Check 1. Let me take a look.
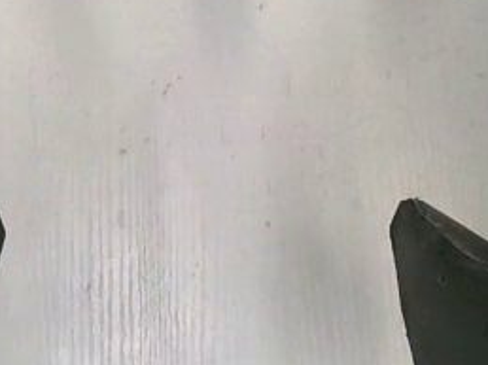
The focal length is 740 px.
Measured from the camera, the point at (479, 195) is 31 centimeters away.
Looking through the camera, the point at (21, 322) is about 33 centimeters away.
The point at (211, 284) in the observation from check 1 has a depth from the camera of 32 centimeters.
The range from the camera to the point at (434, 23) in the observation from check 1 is 32 centimeters.
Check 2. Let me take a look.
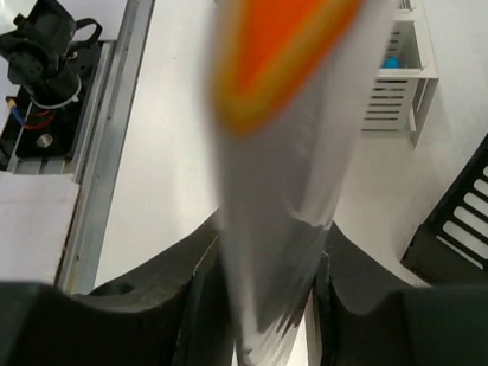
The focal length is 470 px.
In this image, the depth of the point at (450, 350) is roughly 3 centimeters.
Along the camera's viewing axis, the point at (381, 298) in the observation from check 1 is 31 centimeters out.
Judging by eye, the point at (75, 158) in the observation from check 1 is 33 centimeters from the camera.
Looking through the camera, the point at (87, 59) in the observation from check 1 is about 33 centimeters away.
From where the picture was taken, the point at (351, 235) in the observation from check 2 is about 51 centimeters away.
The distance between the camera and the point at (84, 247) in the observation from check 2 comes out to 55 centimeters.
